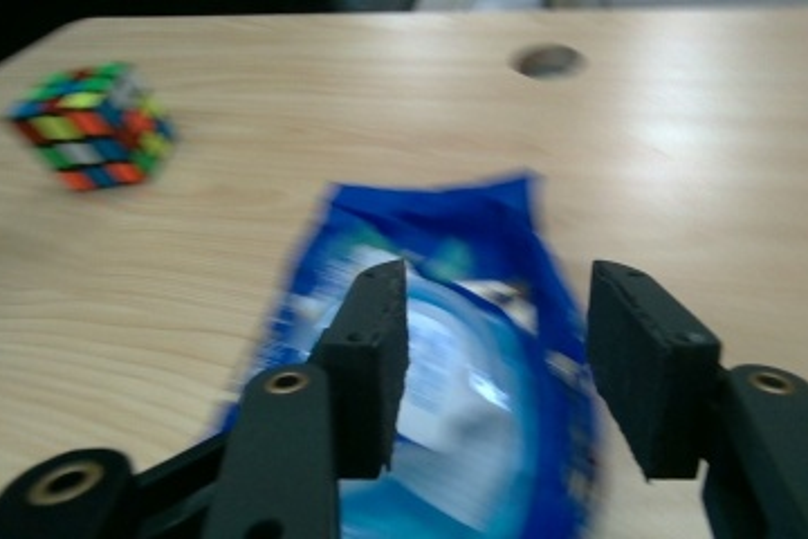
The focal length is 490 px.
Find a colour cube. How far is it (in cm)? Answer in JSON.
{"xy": [90, 120], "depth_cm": 28.9}
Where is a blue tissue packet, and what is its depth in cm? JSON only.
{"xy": [490, 477], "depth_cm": 14.8}
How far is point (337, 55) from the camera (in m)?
0.407
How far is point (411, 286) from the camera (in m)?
0.188
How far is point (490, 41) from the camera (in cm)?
38.5
